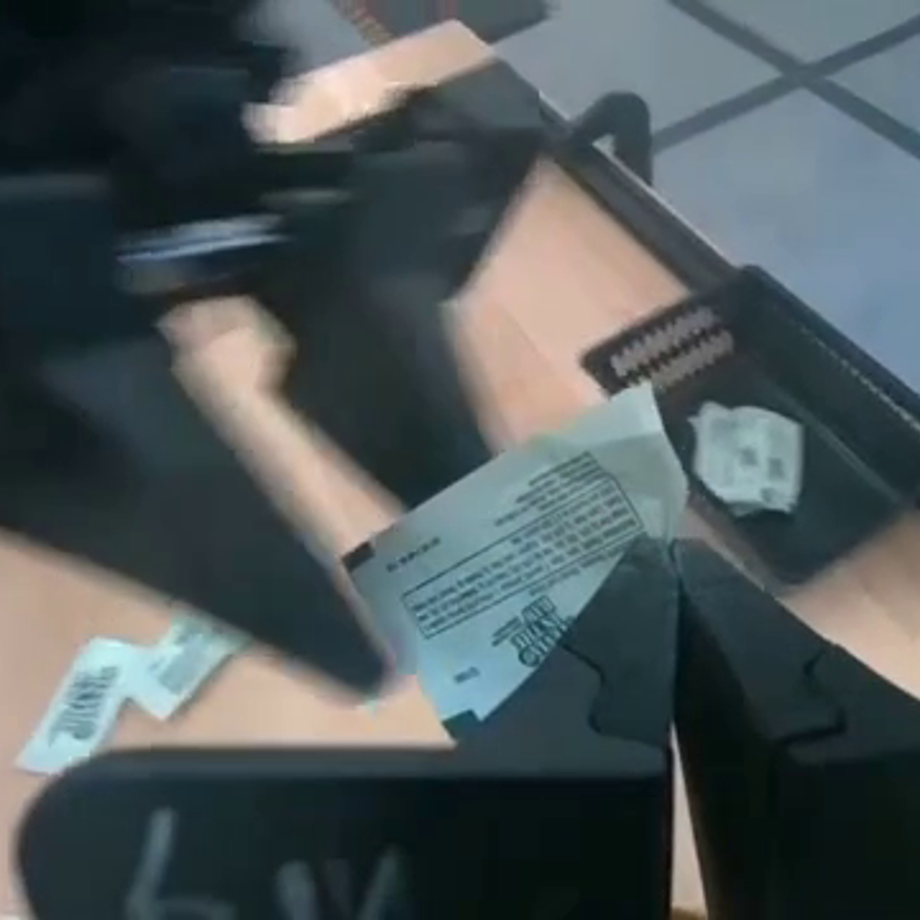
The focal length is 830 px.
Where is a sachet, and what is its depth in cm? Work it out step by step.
Location: (739, 458)
Edge pixels: (693, 460), (803, 460)
Size in pixels = 803 - 693 = 110 px
True size ≈ 5.7 cm
Distance = focal length × true size / size in pixels = 830 × 5.7 / 110 = 43.0 cm
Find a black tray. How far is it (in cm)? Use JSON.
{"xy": [849, 422], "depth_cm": 41.6}
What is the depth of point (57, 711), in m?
0.378
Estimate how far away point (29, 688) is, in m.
0.386
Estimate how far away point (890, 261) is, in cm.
176.2
